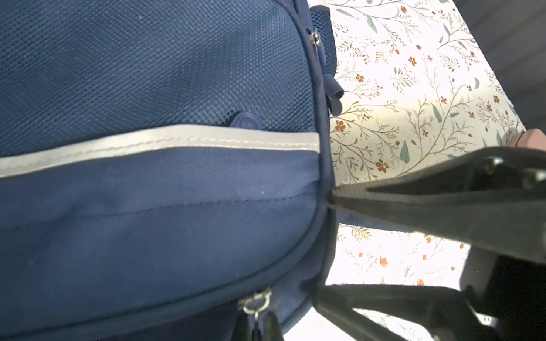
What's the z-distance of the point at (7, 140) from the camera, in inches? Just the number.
3.0
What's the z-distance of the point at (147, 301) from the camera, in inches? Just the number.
2.9
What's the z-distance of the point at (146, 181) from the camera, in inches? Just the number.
3.2
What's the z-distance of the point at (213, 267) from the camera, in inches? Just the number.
3.3
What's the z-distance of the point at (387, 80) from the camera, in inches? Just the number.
15.7
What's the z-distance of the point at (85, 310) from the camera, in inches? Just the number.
2.7
